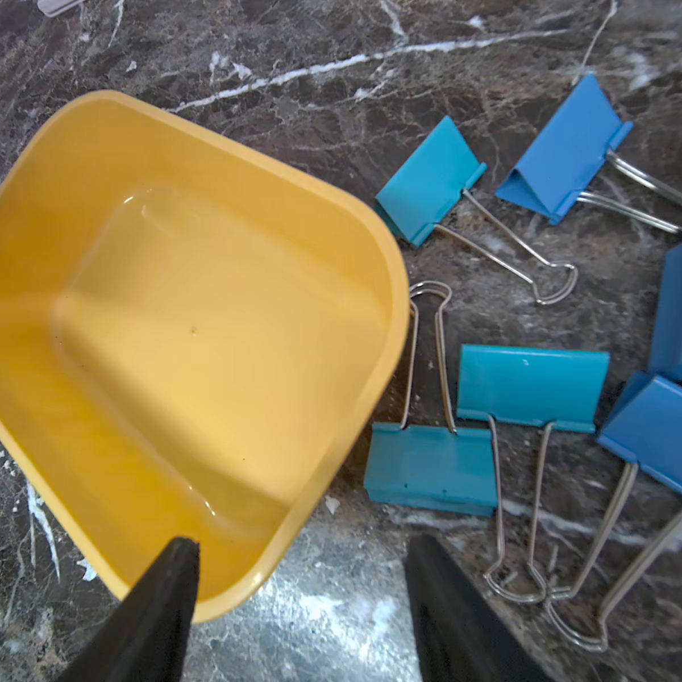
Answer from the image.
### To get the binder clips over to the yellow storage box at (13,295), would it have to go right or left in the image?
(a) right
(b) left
(b) left

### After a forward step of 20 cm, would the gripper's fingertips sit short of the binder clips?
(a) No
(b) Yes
(a) No

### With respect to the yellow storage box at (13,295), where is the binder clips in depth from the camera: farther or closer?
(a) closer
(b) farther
(a) closer

